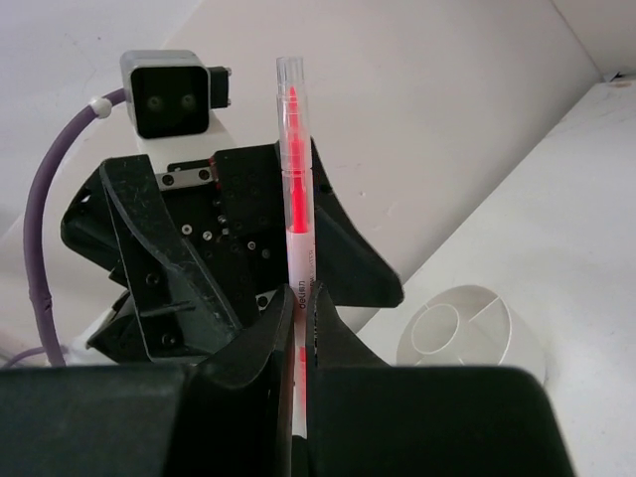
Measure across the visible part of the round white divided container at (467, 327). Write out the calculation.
Physical size ~ 13.3 cm
Opposite edges: (410, 321), (536, 338)
Apparent size = sqrt((536 - 410)**2 + (338 - 321)**2) = 127 px
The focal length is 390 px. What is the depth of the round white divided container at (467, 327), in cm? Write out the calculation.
Distance = focal length * physical size / apparent size = 390 * 13.3 / 127 = 40.8 cm
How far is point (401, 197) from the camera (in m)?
0.70
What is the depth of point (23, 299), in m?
0.60
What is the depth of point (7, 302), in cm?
59.4
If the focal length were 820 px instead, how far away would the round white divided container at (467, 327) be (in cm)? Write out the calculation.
Distance = focal length * physical size / apparent size = 820 * 13.3 / 127 = 85.9 cm
